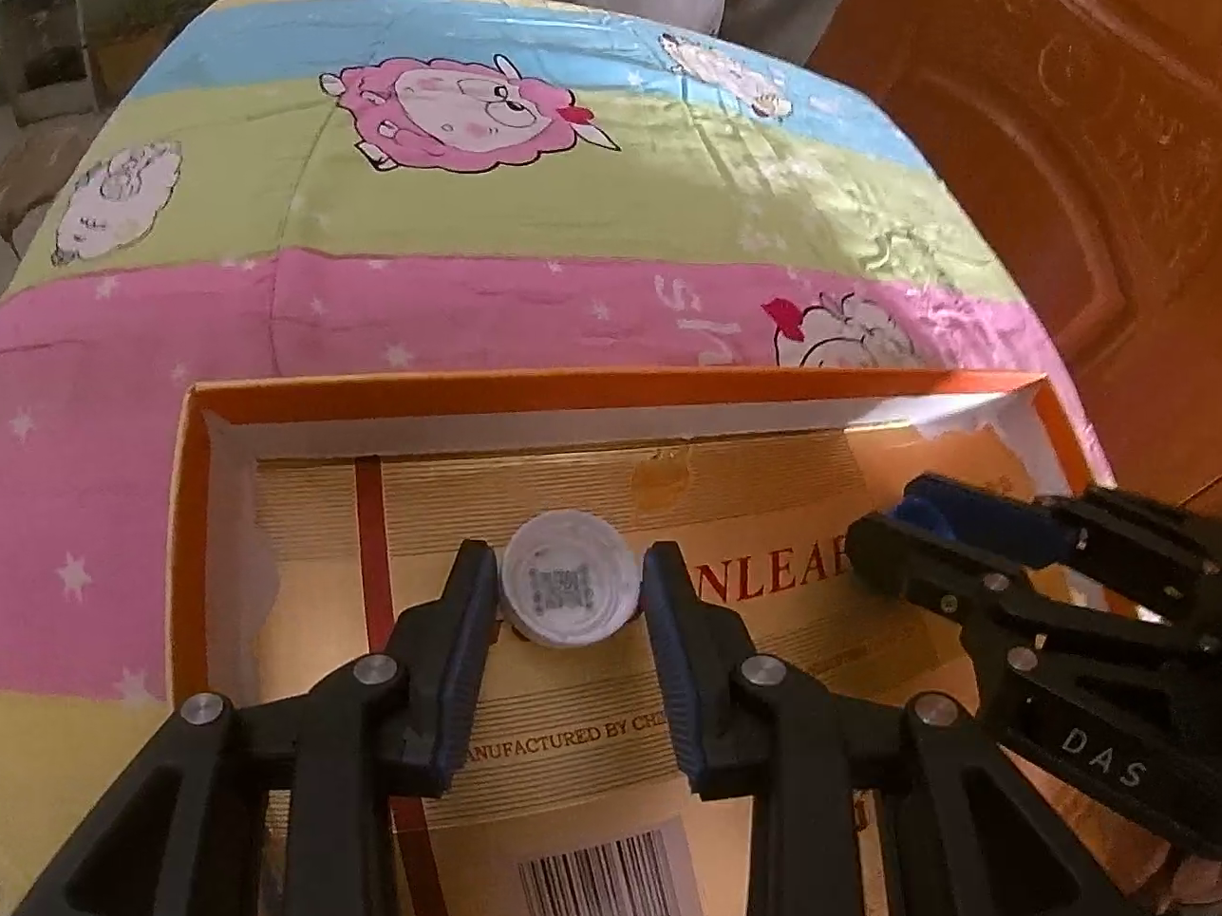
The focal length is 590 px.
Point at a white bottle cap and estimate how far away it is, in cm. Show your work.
Position in the image: (571, 591)
Endpoints: (567, 509), (574, 647)
Size in pixels = √((574 − 567)² + (647 − 509)²) = 138 px
Physical size ≈ 3.1 cm
Distance = focal length × physical size ÷ size in pixels = 590 × 3.1 ÷ 138 = 13.3 cm
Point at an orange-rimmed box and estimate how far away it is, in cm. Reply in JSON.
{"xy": [580, 387], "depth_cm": 13.0}
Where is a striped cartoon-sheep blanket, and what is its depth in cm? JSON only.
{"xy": [485, 221], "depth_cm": 19.3}
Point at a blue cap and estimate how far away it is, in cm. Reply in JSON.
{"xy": [927, 506], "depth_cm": 15.2}
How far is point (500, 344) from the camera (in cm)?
16.7
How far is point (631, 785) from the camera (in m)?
0.10
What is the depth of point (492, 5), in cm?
31.0
